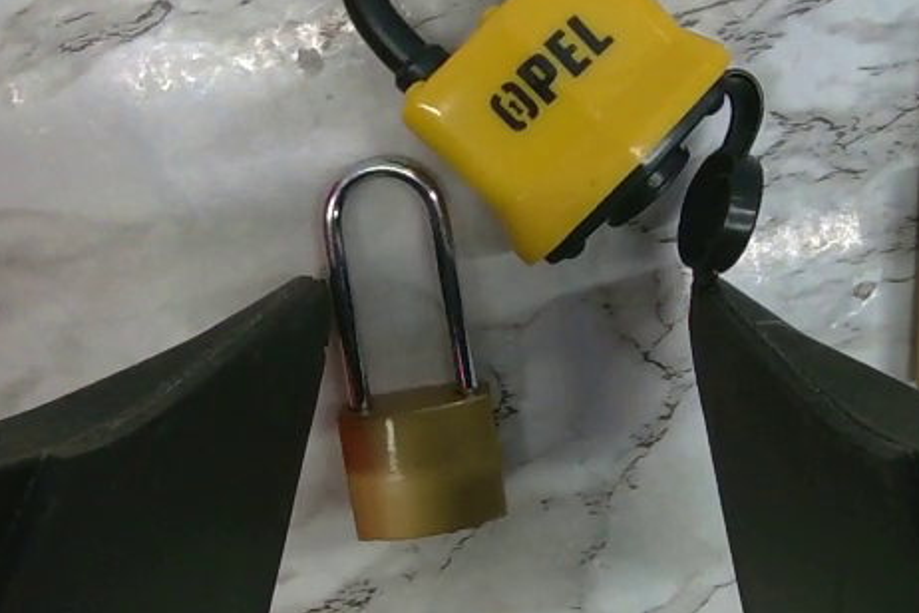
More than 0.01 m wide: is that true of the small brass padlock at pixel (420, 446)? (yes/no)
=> yes
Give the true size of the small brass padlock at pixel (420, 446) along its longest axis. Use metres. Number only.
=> 0.072
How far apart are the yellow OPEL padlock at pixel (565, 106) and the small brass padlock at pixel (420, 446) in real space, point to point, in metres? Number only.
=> 0.071
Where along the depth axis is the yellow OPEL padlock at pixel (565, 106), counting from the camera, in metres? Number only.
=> 0.124
